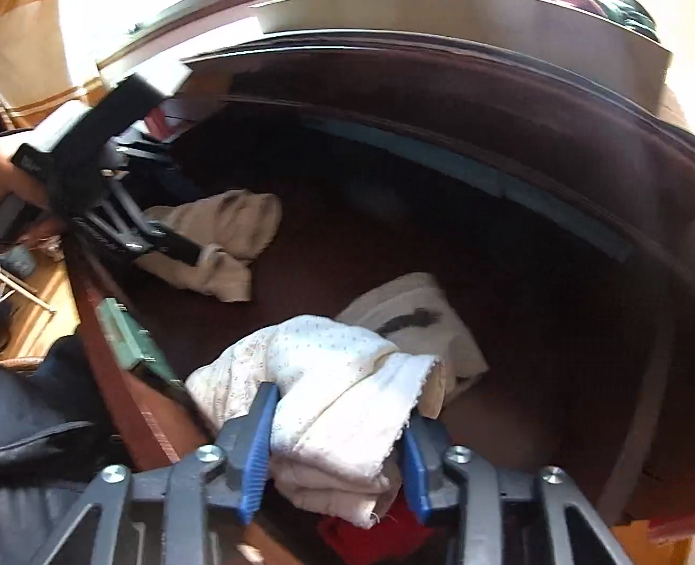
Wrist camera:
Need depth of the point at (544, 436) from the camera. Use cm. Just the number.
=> 14.2
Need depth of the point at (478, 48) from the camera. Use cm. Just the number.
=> 11.0
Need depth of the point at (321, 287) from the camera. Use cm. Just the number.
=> 22.6
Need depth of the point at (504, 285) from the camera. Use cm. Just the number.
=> 20.6
